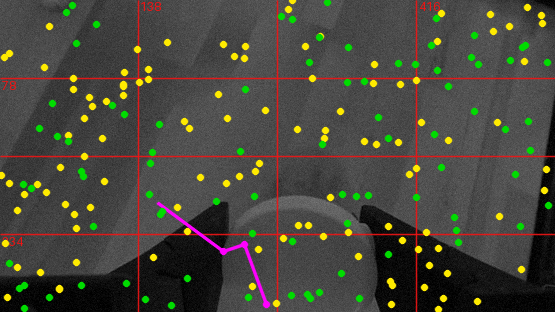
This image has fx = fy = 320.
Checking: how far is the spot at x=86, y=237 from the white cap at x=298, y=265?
I get 0.315 meters.
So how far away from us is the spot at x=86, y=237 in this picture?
0.322 meters.
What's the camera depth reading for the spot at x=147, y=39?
Looks like 0.387 meters.
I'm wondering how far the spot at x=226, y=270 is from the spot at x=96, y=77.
0.358 meters
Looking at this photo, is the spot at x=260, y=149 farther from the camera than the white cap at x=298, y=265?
yes
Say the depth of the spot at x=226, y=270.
The camera is 0.091 meters from the spot at x=226, y=270.
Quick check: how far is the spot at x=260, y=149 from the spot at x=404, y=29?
Around 0.275 meters, point to point.
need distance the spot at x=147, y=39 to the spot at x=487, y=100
The distance is about 0.461 meters.
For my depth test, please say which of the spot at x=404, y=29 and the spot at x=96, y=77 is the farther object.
Looks like the spot at x=404, y=29.
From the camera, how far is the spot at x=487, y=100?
About 0.454 meters.
